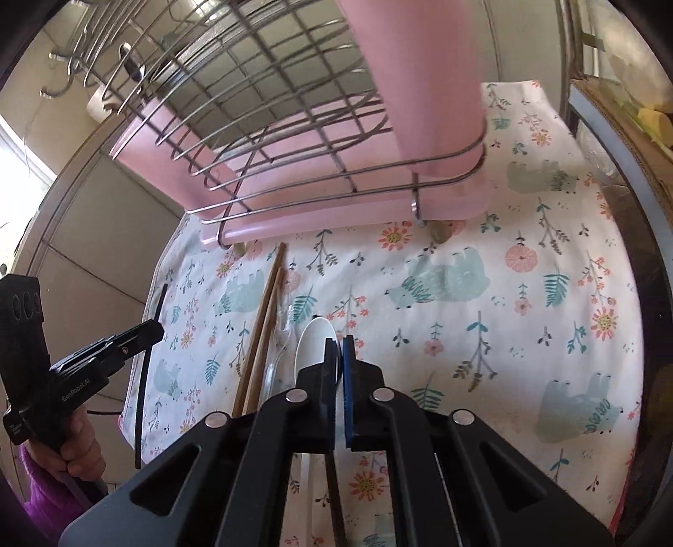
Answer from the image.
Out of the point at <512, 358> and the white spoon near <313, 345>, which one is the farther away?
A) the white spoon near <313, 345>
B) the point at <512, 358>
A
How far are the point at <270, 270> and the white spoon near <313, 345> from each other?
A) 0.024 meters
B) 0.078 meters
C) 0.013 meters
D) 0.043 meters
B
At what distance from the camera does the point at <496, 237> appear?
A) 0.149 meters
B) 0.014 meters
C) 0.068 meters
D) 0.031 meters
A
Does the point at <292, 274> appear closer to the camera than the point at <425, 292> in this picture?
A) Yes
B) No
B
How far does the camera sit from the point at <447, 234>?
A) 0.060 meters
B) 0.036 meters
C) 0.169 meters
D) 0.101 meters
C
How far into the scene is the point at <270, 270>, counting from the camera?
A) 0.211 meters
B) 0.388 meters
A
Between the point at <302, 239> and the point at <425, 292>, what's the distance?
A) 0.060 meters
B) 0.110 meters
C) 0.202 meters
B
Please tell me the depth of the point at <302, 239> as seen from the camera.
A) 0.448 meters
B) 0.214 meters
B
